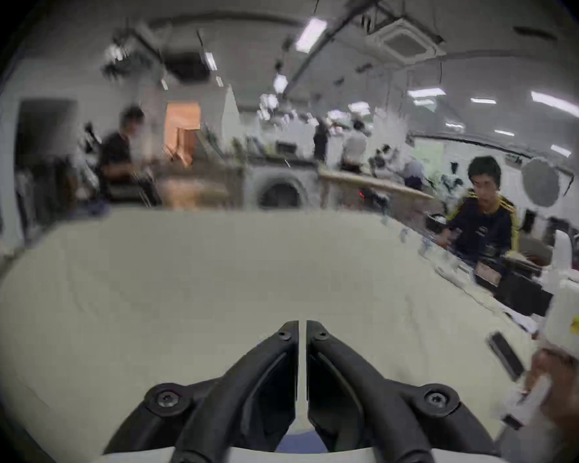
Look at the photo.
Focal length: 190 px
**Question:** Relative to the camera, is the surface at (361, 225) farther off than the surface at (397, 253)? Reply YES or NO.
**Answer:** YES

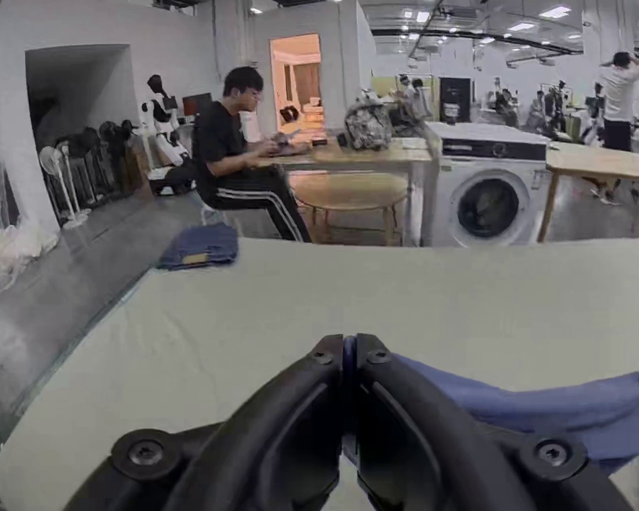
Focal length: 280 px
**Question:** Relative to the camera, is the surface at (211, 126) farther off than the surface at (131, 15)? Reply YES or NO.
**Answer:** NO

